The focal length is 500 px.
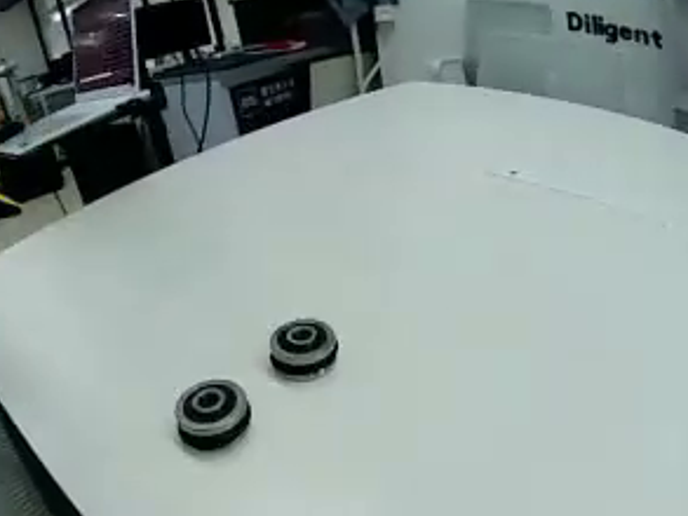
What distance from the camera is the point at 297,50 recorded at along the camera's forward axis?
2476 mm

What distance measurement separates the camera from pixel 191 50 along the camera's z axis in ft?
9.377

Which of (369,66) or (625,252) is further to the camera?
(369,66)

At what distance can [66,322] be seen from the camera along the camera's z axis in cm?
38.3

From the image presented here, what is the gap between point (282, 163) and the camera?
0.699 m

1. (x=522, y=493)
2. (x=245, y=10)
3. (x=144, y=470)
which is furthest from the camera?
(x=245, y=10)

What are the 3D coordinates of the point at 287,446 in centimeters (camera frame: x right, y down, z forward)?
(-2.8, 10.2, 25.5)

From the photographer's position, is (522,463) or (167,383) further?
(167,383)

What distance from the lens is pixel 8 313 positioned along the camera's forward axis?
41.2cm

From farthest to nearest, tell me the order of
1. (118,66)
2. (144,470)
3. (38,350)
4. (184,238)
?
1. (118,66)
2. (184,238)
3. (38,350)
4. (144,470)

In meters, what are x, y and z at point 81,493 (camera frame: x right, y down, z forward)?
(-0.143, 0.129, 0.225)

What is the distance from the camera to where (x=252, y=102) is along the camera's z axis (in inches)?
93.17

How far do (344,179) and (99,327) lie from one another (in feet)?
1.154

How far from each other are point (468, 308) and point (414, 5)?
2570 mm

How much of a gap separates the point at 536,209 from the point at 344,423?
13.89 inches

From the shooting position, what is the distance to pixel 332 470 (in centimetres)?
24.0

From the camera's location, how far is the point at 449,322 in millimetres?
346

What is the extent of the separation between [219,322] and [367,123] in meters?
0.597

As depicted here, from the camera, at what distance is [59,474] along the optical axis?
23.6 cm

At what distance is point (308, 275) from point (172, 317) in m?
0.117

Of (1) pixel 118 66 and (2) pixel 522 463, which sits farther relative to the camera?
(1) pixel 118 66

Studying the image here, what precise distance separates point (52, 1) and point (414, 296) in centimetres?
607.3

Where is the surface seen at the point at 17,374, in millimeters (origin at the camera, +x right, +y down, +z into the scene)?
(-255, 85, 324)
